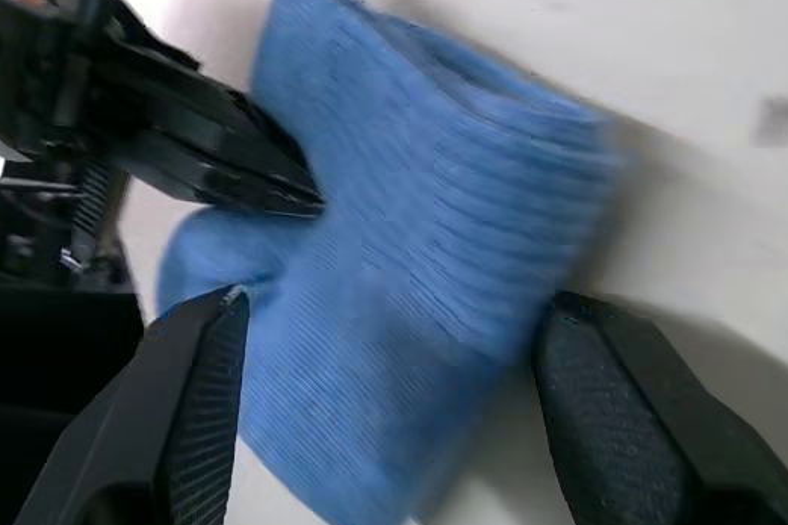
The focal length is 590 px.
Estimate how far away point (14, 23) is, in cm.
14.1
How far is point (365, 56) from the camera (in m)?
0.117
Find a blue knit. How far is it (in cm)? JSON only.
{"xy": [463, 176], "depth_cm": 8.7}
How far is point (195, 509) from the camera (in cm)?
6.8
